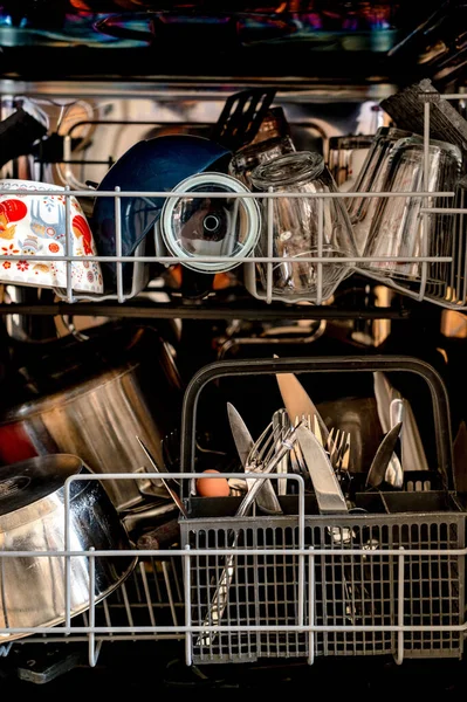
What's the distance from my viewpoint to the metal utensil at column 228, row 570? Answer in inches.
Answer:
About 36.0 inches.
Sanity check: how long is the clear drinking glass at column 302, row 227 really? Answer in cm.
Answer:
Maybe 12.2 centimetres.
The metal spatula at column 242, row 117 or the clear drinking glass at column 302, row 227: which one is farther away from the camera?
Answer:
The metal spatula, it's more distant.
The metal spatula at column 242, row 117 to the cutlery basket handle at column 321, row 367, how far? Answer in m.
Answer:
It's about 0.290 metres.
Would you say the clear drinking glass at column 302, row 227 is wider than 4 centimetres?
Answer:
Yes
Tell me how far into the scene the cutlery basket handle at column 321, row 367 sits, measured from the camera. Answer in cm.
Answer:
97.7 centimetres or so.
